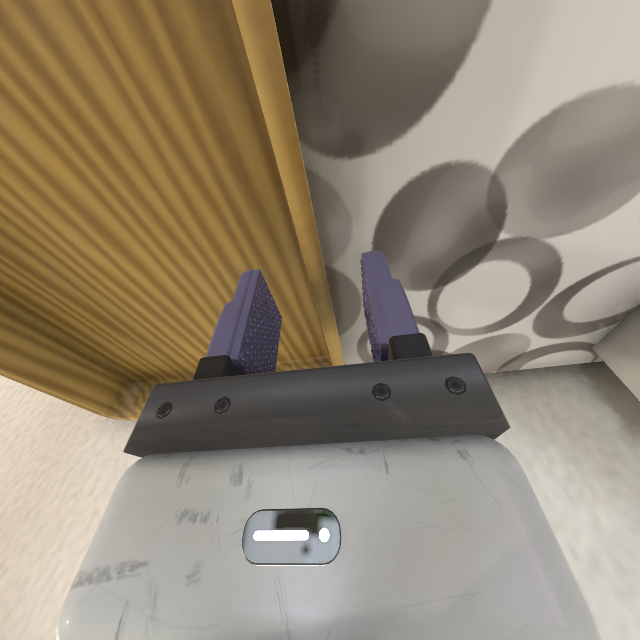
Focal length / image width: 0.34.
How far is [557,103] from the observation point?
0.111 meters

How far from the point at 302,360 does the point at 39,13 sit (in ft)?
0.827

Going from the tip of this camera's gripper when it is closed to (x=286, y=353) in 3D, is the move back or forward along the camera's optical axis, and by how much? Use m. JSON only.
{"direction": "forward", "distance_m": 0.127}

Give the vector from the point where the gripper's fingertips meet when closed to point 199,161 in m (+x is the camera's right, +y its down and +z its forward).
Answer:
(-0.059, -0.064, -0.007)

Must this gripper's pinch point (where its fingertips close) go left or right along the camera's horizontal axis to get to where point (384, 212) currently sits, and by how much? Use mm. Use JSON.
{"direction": "right", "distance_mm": 41}

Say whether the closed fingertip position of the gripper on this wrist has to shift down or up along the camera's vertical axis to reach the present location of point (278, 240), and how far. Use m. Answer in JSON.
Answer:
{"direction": "up", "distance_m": 0.035}

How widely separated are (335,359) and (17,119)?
0.204 metres

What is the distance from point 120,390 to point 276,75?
1.103 feet

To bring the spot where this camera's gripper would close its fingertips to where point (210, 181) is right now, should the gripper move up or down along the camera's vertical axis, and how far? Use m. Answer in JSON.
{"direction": "up", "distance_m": 0.058}

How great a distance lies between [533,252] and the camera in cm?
17.1

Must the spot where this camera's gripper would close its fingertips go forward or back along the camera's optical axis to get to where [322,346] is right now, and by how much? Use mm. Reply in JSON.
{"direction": "forward", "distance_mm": 118}

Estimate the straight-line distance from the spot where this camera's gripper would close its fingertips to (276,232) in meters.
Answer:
0.052

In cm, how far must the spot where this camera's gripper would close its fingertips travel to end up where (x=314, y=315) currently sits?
8.3

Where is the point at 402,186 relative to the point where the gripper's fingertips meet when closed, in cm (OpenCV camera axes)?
(4.9, -5.9, 0.7)

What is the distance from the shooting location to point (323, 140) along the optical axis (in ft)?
0.395

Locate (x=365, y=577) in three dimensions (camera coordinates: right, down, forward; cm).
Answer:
(0.8, 4.3, 4.1)

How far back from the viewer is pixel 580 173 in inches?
5.25

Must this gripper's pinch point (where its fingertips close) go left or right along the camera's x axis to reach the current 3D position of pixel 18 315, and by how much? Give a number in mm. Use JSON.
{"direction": "left", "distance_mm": 248}

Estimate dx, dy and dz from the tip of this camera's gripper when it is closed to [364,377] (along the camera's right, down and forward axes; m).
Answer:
(0.014, 0.032, -0.066)

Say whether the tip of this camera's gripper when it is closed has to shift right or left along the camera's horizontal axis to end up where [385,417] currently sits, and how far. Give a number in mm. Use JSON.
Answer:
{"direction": "right", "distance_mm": 17}
